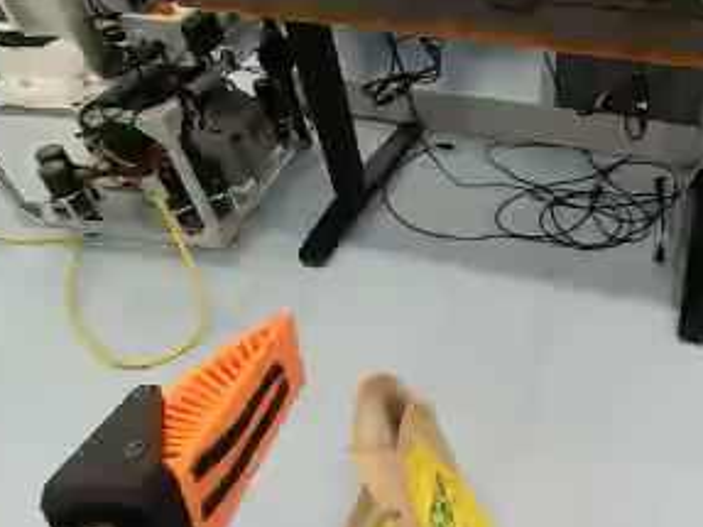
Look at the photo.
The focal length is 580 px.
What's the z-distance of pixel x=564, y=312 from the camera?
1.21 m
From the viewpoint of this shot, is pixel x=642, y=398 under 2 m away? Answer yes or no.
Yes
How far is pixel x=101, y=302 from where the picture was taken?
1.53 m
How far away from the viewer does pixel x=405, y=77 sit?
1.28 m
